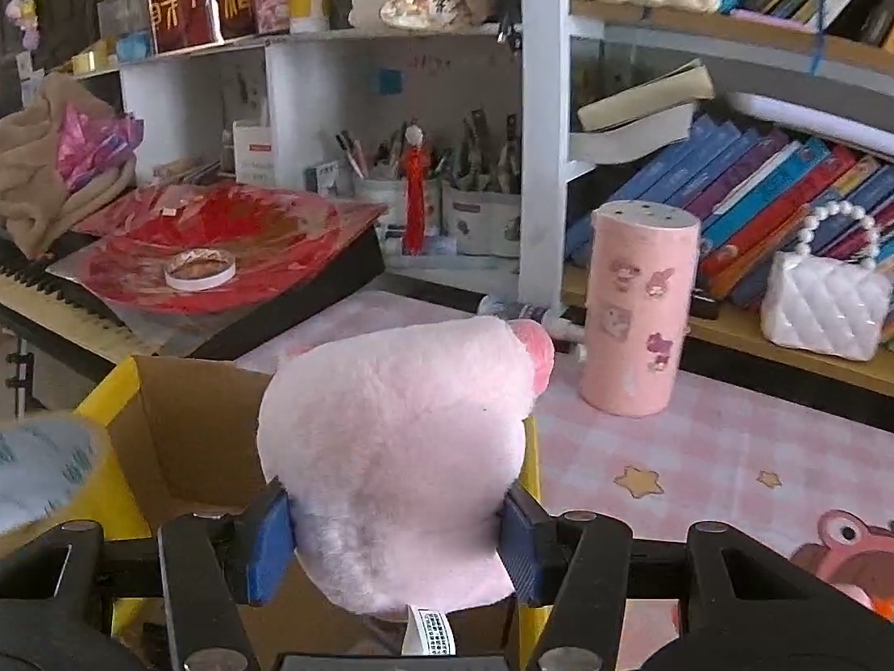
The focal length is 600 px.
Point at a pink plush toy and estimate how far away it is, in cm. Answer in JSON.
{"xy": [398, 448], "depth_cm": 11.6}
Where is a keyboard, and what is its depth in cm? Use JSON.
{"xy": [35, 286], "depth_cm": 74.4}
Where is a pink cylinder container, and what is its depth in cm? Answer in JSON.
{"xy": [636, 310], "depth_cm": 42.8}
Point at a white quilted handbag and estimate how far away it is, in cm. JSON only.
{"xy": [825, 302], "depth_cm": 44.0}
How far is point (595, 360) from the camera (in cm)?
47.1
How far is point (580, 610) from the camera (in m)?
0.066
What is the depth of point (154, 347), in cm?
52.7
